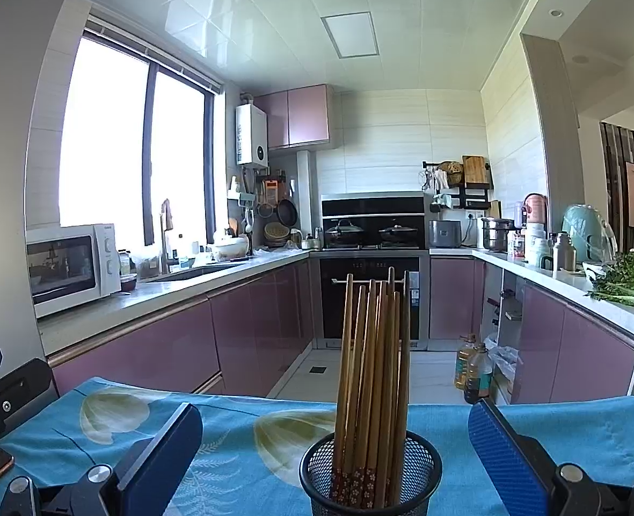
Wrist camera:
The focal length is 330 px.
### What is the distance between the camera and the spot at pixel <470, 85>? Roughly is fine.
Roughly 248 centimetres.

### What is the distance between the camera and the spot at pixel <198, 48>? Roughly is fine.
Roughly 181 centimetres.

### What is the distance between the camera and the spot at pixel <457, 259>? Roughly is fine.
Roughly 225 centimetres.

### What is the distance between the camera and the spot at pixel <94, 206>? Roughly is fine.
Roughly 138 centimetres.

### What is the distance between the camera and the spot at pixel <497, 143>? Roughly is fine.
Roughly 232 centimetres.

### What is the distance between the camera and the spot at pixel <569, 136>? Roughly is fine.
Roughly 138 centimetres.

